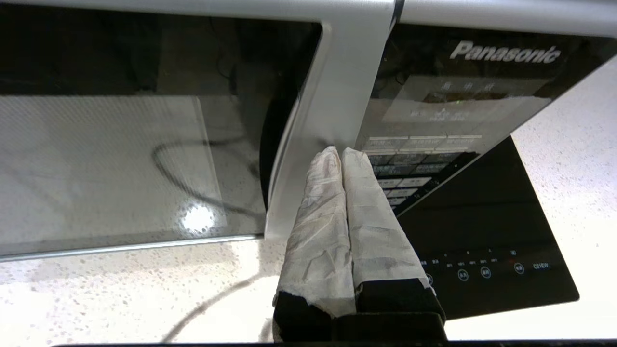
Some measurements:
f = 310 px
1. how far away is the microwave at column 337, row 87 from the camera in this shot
10.6 cm or so.
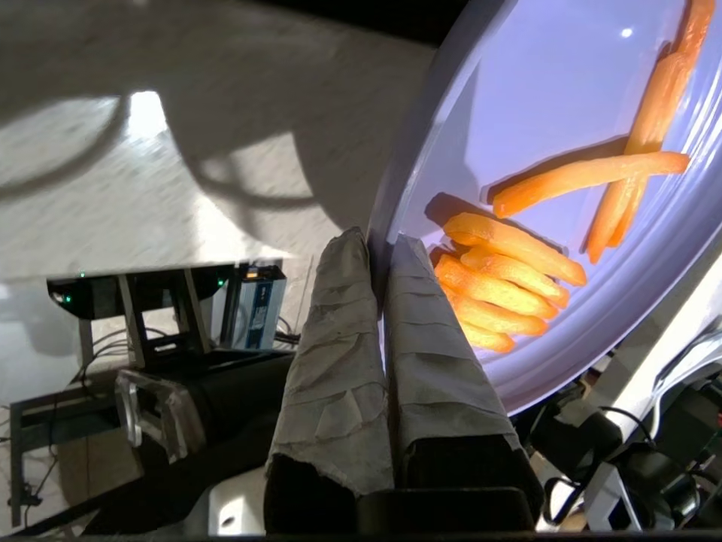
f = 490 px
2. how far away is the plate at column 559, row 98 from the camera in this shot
14.7 cm or so.
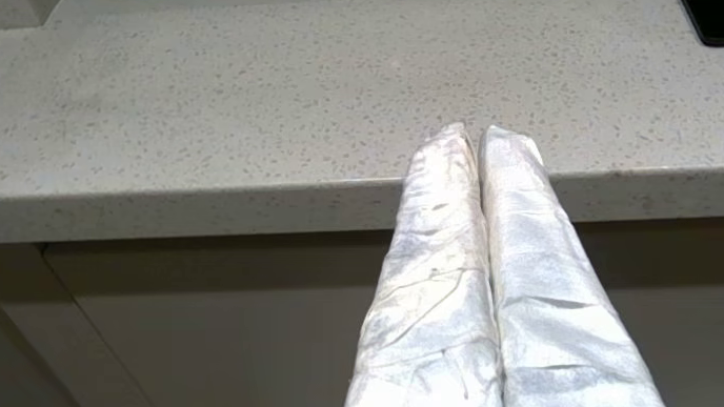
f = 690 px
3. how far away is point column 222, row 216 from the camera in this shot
39.1 cm or so.
